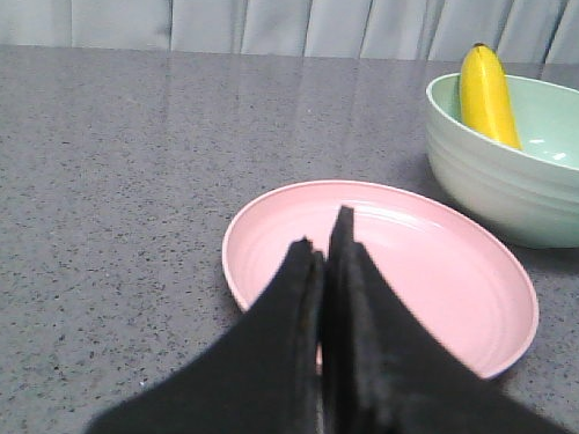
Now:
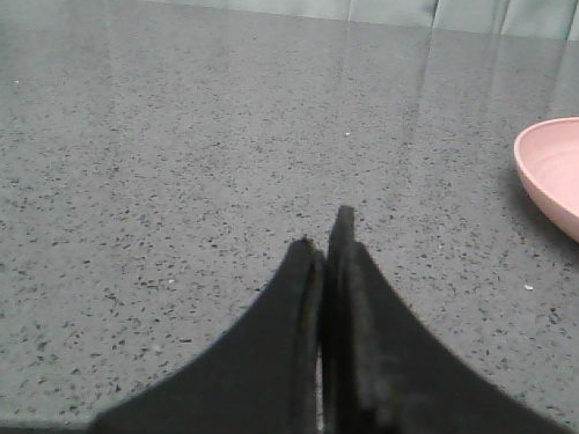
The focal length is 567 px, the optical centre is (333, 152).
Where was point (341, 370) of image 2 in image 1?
on the gripper
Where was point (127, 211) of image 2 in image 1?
out of view
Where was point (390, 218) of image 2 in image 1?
[90, 356]
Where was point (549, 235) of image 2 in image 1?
hidden
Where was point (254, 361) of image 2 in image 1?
on the gripper
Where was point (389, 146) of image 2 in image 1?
[101, 243]
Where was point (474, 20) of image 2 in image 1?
[212, 41]
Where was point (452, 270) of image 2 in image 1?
hidden
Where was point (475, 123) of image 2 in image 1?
[200, 189]
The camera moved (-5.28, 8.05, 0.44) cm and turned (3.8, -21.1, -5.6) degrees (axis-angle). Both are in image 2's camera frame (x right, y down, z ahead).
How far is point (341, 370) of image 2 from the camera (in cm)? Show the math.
Same point in image 1: it moves with the camera, so can't triangulate
Depth by eye ~ 9.0 cm
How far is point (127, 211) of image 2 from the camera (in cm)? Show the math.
Same point in image 1: out of view, so can't triangulate
Depth by eye ~ 28.5 cm
